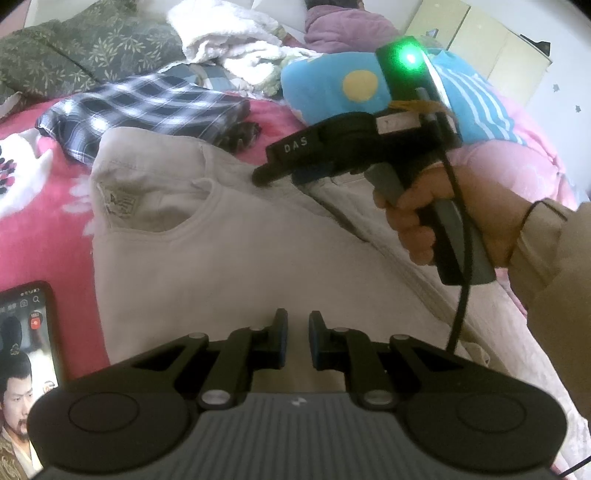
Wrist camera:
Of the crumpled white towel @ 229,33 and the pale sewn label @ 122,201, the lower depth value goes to the pale sewn label.
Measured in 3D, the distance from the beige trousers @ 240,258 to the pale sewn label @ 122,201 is 8.9 centimetres.
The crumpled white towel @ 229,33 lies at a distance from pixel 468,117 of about 45.5 centimetres.
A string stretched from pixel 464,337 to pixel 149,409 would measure 23.8 centimetres.
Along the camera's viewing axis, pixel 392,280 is 21.7 centimetres out.
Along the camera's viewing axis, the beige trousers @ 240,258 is 16.2 centimetres out.
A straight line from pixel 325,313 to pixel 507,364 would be 23.2 centimetres long.
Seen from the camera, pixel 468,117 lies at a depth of 30.0 centimetres.
